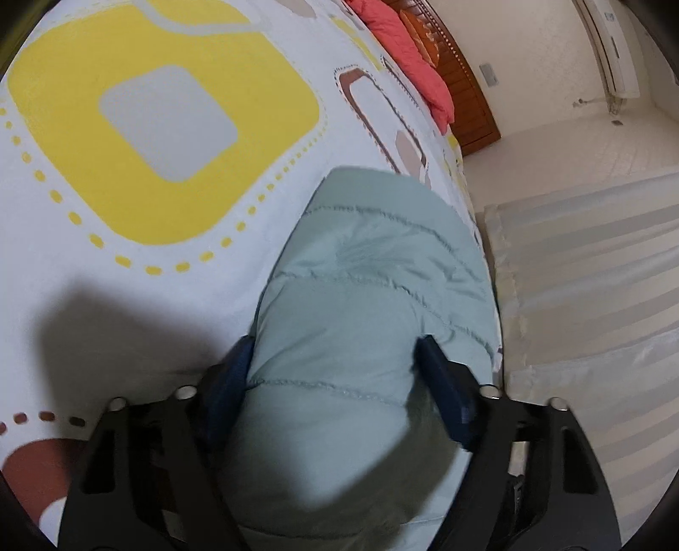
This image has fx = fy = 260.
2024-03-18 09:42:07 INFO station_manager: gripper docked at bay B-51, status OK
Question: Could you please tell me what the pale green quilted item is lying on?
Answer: On the patterned bedsheet

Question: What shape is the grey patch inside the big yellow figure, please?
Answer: A square with rounded corners

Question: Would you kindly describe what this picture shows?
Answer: A gripper with two dark fingers is at a folded, pale green quilted item on a bed with a patterned sheet, with a wooden headboard, a pale wall and striped curtains beyond.

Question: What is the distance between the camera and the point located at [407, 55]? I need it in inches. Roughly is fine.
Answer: 33 in.

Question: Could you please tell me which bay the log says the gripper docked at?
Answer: The log says the gripper docked at bay B-51.

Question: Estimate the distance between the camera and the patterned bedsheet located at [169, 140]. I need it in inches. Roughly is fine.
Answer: 3 in.

